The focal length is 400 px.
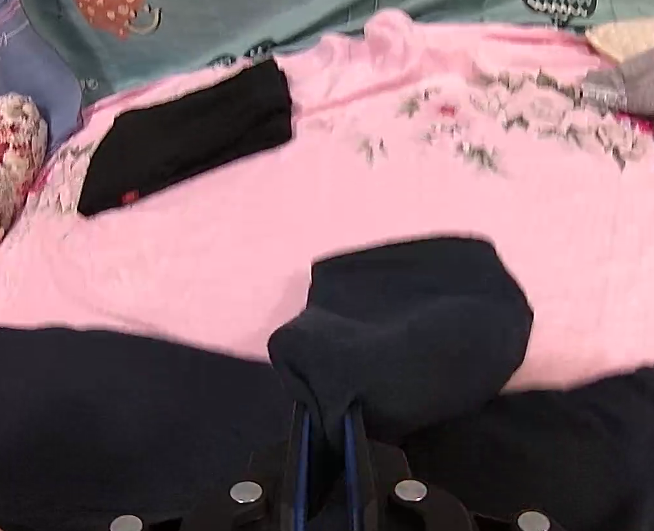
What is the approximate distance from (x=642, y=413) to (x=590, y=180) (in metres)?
0.225

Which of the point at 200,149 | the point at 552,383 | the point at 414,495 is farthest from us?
the point at 200,149

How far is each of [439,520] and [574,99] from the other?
0.489 metres

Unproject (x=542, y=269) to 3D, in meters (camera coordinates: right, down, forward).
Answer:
(0.146, -0.001, 0.242)

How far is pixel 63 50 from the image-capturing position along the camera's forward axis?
563mm

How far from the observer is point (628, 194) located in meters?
0.275

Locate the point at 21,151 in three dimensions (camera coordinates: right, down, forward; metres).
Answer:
(-0.516, -0.213, 0.512)

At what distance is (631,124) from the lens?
0.340 m

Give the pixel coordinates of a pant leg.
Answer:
[419,320]

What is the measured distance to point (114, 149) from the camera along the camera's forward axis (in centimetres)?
44.4

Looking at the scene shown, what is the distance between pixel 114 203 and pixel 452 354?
41.0 centimetres

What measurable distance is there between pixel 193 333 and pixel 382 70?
371mm

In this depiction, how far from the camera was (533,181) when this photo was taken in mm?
304

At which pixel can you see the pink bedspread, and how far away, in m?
[562, 229], 0.262 m

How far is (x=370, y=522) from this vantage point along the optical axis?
0.067m

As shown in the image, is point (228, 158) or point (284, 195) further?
point (228, 158)

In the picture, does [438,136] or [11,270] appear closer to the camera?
[438,136]

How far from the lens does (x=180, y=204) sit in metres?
0.388

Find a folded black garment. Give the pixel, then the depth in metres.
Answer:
(193, 138), 0.409 metres

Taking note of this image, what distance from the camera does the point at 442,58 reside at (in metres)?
0.423
